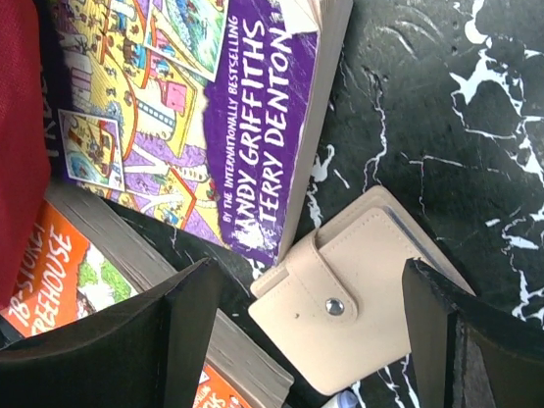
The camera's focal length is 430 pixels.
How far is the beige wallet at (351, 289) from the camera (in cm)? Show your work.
True span ≈ 7.9 cm
Endpoints: (305, 236), (406, 353)
Apparent span = √((406 − 305)² + (353 − 236)²) = 155 px
Depth = focal length × true span ÷ apparent span = 430 × 7.9 ÷ 155 = 21.9 cm
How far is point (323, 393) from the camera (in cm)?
24.5
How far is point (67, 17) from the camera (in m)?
0.20
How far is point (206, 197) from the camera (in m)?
0.21
